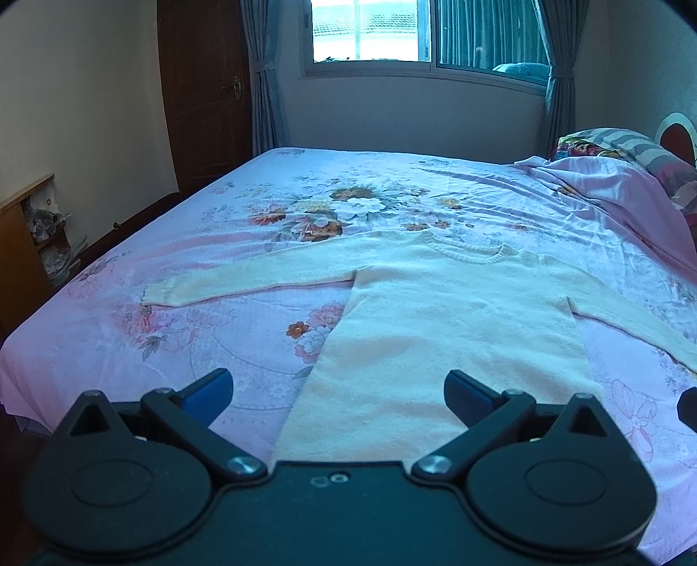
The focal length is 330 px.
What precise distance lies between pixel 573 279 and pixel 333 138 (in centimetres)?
184.4

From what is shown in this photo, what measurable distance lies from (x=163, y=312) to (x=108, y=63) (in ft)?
7.93

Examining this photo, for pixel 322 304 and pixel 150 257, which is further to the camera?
pixel 150 257

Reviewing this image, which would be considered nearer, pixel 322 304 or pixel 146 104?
pixel 322 304

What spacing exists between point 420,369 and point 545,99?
206.6 cm

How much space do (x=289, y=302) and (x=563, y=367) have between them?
0.41 m

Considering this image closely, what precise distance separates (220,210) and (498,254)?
69.3cm

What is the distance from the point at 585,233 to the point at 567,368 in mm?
538

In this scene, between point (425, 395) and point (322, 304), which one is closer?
point (425, 395)

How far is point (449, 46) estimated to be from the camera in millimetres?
2112

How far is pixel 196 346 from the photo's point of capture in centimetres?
41.9

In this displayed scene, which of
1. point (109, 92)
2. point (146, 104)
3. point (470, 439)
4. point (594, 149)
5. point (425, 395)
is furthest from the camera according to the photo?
point (146, 104)

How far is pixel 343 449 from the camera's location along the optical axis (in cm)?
29.0

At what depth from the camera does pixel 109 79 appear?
4.945ft

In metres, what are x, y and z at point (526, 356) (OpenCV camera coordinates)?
(0.245, 0.081, 0.372)

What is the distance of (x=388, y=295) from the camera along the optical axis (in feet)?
1.58

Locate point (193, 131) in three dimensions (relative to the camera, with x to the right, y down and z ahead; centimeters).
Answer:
(-117.9, -130.3, 216.9)

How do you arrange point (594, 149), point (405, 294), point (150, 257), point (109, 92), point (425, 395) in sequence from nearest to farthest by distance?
point (425, 395) → point (405, 294) → point (150, 257) → point (594, 149) → point (109, 92)

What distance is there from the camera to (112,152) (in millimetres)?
1808

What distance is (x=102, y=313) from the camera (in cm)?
47.9

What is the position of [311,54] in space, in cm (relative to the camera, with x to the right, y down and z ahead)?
(-19.7, -160.9, 173.6)

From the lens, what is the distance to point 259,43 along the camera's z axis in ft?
5.16

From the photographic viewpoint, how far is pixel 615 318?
0.41 metres
